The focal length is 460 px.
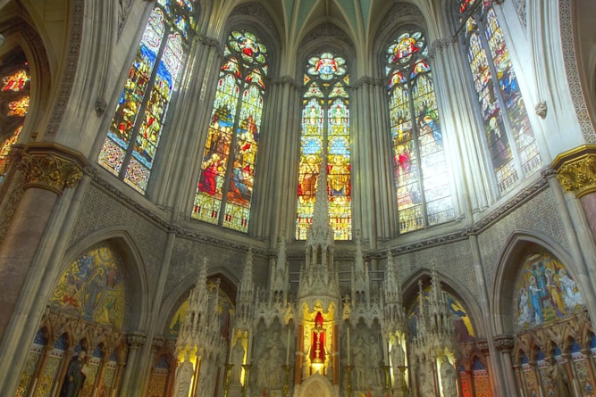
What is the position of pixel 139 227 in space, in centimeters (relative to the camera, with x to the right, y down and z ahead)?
(-416, 76, 1246)

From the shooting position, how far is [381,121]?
1687 centimetres

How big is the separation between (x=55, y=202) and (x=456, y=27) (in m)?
14.0

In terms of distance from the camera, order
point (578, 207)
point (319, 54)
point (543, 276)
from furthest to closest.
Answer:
1. point (319, 54)
2. point (543, 276)
3. point (578, 207)

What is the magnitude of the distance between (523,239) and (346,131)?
8478 mm

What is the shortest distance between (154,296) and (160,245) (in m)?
1.41

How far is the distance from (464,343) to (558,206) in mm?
4858

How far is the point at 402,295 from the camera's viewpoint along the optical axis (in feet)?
44.7

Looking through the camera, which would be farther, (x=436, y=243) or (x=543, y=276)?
(x=436, y=243)

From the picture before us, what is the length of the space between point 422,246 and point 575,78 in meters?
6.24

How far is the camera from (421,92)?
1683 cm

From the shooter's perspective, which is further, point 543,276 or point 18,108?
point 18,108

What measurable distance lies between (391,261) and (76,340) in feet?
25.1

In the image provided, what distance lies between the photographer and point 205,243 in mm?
13836

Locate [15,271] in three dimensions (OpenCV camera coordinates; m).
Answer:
(-5.21, 1.34, 8.94)

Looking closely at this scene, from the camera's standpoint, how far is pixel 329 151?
56.7 feet

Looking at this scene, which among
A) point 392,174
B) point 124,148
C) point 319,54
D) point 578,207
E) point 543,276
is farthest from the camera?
point 319,54

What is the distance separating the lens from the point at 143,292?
1225 centimetres

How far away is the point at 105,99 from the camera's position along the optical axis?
11427 mm

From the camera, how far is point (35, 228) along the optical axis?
9.39m

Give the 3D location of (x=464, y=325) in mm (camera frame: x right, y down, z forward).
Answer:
(4664, 3532, 12636)

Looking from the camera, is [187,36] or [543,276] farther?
[187,36]

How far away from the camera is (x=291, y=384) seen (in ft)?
35.2
